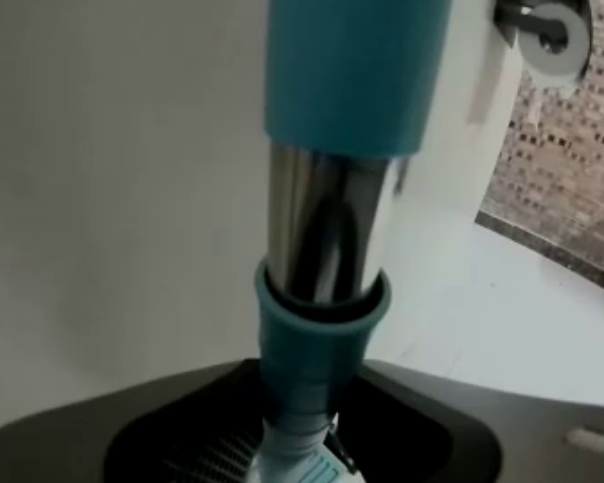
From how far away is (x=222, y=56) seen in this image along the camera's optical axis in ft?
0.271

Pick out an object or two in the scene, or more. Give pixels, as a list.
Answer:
- mop [364,0]

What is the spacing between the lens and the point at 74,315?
8.9cm

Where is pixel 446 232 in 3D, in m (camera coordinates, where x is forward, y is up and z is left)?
(0.493, 0.016, -0.282)

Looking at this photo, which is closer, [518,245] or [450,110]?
[450,110]

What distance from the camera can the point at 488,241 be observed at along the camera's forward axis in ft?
5.872

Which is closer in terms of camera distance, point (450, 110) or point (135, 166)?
point (135, 166)

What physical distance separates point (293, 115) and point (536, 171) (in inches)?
92.68

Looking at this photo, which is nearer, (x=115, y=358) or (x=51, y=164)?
(x=51, y=164)

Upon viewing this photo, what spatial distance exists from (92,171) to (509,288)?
1812mm

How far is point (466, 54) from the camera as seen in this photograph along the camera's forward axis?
217 mm

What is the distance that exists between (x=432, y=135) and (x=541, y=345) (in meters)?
1.383

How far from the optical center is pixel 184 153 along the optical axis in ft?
0.307

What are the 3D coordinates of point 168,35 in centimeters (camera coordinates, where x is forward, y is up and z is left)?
(6.6, 6.4, 4.2)

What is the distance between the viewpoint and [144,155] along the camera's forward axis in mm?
83

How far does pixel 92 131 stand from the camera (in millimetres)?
67

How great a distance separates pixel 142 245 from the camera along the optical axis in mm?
99

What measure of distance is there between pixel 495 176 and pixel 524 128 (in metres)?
0.427
